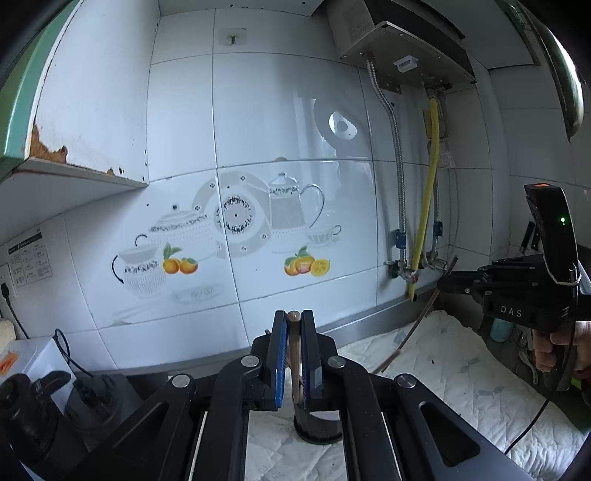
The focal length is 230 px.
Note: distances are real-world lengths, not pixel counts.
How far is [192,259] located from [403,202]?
45.5 cm

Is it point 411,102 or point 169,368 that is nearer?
point 169,368

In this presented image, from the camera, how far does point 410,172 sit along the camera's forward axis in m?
0.511

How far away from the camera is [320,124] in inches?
15.86

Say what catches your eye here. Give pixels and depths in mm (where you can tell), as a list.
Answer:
- dark round holder cup (318, 429): 307 mm
- brown wooden chopstick (294, 355)

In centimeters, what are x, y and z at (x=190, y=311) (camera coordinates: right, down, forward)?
(-20.4, 10.4, 39.9)

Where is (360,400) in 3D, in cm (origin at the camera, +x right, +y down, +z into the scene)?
(2.1, 4.6, 6.0)

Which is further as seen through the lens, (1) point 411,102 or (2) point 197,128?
(1) point 411,102

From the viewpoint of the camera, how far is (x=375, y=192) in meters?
0.485

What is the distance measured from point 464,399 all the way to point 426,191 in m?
0.486

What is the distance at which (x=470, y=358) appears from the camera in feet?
1.366

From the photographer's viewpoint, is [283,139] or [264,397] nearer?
[264,397]

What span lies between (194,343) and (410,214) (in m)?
0.602

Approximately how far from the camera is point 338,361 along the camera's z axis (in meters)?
0.082

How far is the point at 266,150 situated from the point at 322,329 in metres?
0.397

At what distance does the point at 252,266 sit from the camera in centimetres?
42.4

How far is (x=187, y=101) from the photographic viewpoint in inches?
11.90

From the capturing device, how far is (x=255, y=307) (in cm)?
44.6
